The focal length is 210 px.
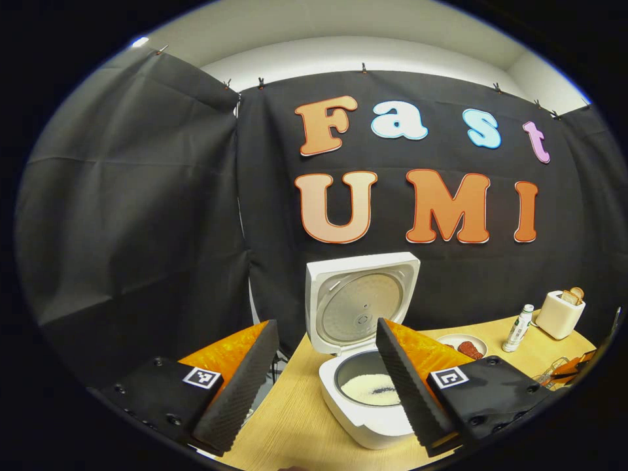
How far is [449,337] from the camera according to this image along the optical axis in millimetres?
536

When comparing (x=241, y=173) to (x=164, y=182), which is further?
(x=241, y=173)

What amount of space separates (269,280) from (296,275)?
5.22 inches

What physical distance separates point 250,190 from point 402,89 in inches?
33.98

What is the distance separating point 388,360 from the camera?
0.106 metres

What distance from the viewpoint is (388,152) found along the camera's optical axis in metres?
0.706

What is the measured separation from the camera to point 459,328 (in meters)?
0.598

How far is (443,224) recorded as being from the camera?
675 mm

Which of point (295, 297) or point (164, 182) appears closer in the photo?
point (164, 182)

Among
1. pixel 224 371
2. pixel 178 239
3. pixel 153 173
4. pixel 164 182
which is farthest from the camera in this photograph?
pixel 178 239

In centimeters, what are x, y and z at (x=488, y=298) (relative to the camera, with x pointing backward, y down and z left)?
(-62.9, 31.1, -75.3)

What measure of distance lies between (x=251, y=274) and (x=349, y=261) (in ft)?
2.302

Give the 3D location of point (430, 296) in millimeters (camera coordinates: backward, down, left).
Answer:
(-718, 278, -466)

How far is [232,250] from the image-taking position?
0.844 metres

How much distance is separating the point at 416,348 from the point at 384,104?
94.2 cm

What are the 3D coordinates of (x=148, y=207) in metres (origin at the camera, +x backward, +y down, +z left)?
(-0.471, -0.096, 0.490)

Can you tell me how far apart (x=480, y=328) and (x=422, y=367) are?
0.841 meters

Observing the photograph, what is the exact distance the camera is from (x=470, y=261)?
2.144 feet

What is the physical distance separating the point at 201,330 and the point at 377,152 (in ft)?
3.306

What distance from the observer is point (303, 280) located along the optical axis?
3.011 feet

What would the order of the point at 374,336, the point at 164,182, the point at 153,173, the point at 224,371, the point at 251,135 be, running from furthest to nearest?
the point at 251,135 > the point at 164,182 > the point at 153,173 > the point at 374,336 > the point at 224,371

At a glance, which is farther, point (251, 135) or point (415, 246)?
point (251, 135)

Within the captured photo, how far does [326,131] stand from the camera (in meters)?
0.761
